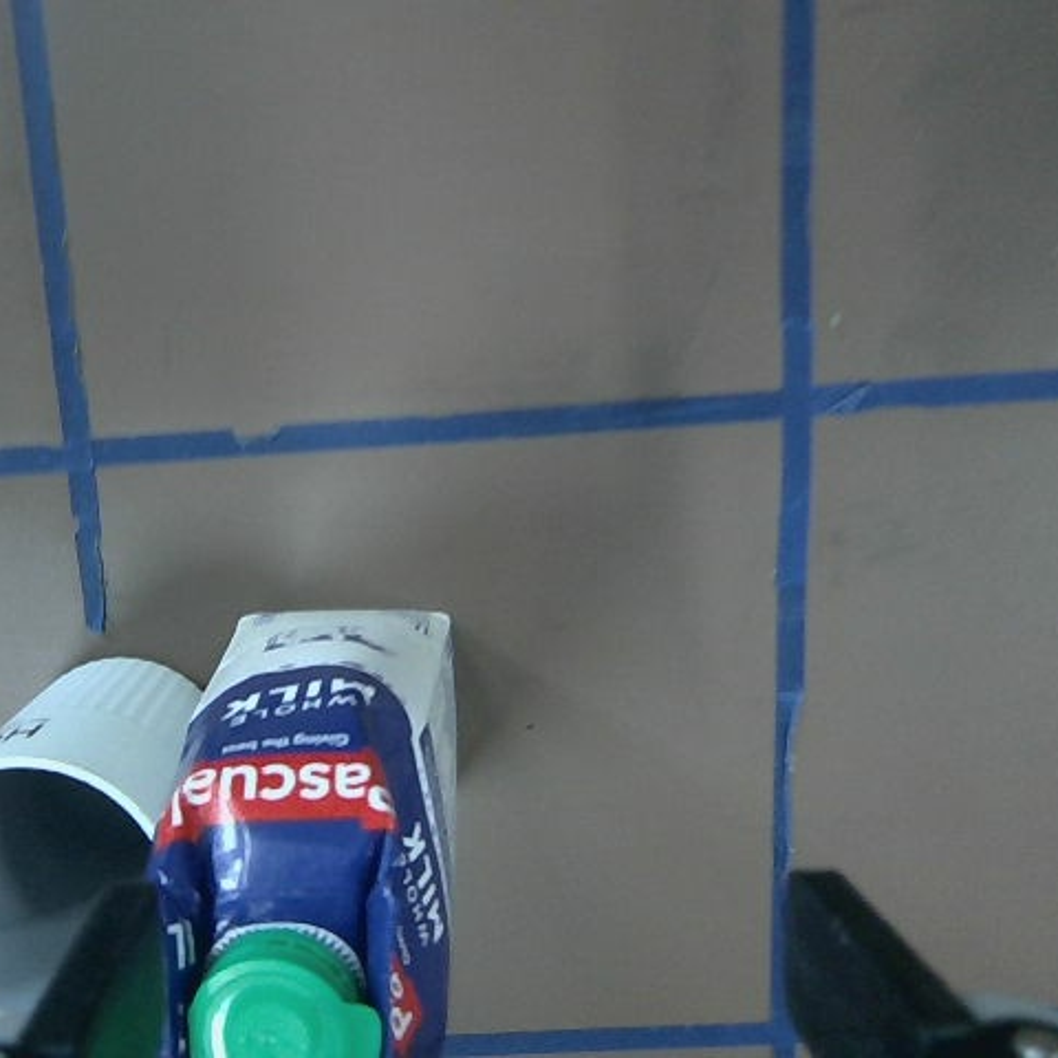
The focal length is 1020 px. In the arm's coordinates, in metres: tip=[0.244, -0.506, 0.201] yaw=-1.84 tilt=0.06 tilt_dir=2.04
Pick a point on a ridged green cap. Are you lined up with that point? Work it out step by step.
Ridged green cap: pixel (281, 997)
Where the gripper would land: (453, 617)
Error right in the image ≈ -0.032 m
Error up in the image ≈ -0.022 m
Image right, in the arm's axes = (cos(yaw), sin(yaw)) = (cos(-1.84), sin(-1.84)) = (-0.266, -0.964)
Image up, in the arm's axes = (-sin(yaw), cos(yaw)) = (0.964, -0.266)
Move = error right × image right + error up × image up = -0.032 × (-0.266, -0.964) + (-0.022) × (0.964, -0.266) = (-0.013, 0.037) m
Target = tip + move = (0.244, -0.506) + (-0.013, 0.037) = (0.231, -0.469) m
Length of the move = √((-0.013)² + 0.037²) = 0.039 m
Lined up (within 0.02 m)? 0.039 ≥ 0.02, so no
